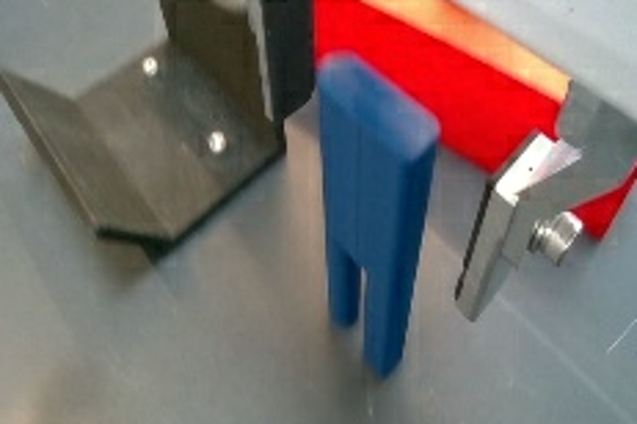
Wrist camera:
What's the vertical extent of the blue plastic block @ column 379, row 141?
About 10.1 cm

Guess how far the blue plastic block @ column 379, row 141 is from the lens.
About 11.7 cm

